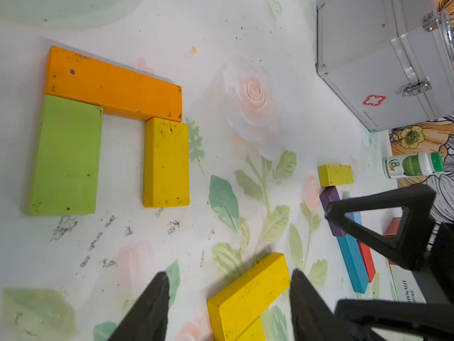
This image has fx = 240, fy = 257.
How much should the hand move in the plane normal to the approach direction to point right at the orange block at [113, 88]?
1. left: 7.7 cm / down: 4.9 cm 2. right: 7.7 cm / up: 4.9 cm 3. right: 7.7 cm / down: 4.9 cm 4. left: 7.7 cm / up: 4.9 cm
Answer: 4
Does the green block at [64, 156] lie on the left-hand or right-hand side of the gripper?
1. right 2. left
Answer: 2
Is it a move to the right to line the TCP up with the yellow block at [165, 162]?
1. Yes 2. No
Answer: 2
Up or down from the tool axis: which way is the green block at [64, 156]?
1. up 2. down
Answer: 1
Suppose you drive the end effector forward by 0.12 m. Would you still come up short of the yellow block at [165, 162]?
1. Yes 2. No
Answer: 2
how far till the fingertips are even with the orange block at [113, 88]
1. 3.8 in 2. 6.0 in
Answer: 1
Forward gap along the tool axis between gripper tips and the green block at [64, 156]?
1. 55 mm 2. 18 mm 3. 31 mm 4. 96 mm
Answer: 1
